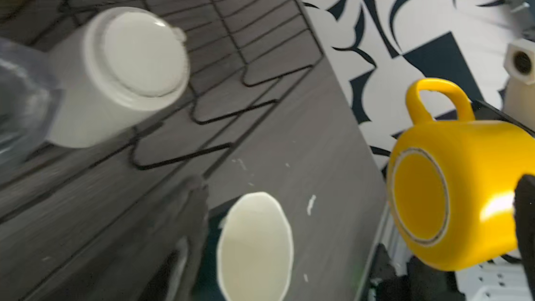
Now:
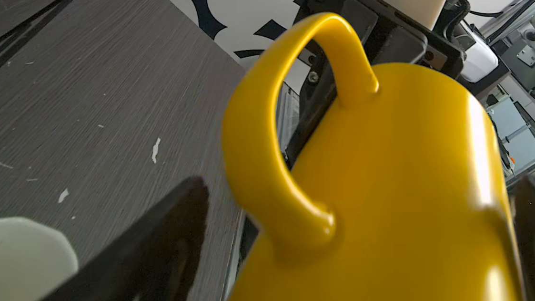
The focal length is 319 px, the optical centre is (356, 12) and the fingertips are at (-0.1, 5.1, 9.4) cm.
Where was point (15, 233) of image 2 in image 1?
[269, 209]
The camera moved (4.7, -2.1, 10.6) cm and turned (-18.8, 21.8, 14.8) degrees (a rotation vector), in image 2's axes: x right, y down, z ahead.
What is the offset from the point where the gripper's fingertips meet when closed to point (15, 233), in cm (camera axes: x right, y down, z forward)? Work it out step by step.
Same point in image 1: (269, 209)
Lens distortion: small
With the camera's turn undone = (269, 209) rotated by (18.8, -21.8, -14.8) degrees = (188, 134)
Parallax in x = 188 - 15 = 173 px
Pixels from centre = 188 - 356 = -168 px
Depth = (focal length × move right - pixels from centre × move ahead) / parallax = (319 × 4.7 - (-168) × 10.6) / 173 = (1499.3 - (-1780.8)) / 173 = 3280.1 / 173 = 19.0 cm
Right of the camera ≈ -20.4 cm
Down from the camera ≈ 12.3 cm
Offset = (right, down, depth) - fingertips = (-20.4, 12.3, 19.0) - (-0.1, 5.1, 9.4) = (-20.3, 7.2, 9.6) cm
Is that point where the fingertips would close? no
